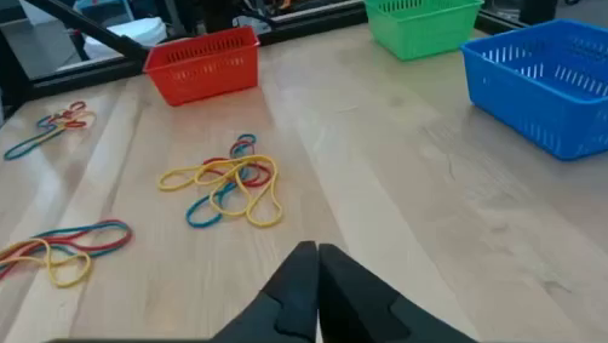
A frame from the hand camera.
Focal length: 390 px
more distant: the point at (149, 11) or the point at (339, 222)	the point at (149, 11)
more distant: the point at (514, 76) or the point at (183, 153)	the point at (183, 153)
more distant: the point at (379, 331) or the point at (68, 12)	the point at (68, 12)
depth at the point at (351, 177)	33.4 centimetres
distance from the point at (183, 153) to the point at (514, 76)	31.3 centimetres
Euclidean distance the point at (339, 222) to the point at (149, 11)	280.5 centimetres
